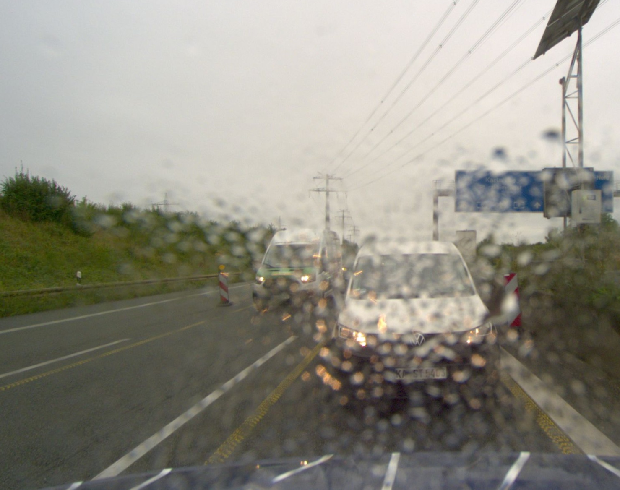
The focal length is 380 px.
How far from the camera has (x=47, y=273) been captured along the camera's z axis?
2231 centimetres

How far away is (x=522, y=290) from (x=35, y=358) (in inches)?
385

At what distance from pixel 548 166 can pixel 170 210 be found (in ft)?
139

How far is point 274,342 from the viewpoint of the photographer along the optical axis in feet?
27.1

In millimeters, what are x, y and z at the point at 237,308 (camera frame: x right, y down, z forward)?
(-2344, 2294, 14555)

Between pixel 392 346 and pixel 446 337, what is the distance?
0.54 m

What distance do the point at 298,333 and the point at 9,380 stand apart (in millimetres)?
4676

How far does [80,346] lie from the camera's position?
9.41 m

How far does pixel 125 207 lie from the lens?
137 feet

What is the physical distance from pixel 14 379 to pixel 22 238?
2215 cm

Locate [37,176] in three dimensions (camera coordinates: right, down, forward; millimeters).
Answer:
(-16802, -4320, 29719)

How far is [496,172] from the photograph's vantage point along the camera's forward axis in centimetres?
3556

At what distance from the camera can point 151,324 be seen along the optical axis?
38.9 feet

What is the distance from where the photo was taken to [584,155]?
22.5 feet

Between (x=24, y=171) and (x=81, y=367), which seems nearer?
(x=81, y=367)

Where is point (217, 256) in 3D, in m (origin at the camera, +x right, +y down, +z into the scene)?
(-8.80, 1.34, 43.23)

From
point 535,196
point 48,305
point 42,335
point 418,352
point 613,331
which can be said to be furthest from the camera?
point 535,196

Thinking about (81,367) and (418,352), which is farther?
(81,367)

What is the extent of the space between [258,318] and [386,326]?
8514mm

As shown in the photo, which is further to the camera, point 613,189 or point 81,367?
point 613,189

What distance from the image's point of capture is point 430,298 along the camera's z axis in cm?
520

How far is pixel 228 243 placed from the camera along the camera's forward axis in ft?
164

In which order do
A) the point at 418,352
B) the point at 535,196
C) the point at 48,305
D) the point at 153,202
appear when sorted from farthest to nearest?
the point at 153,202, the point at 535,196, the point at 48,305, the point at 418,352
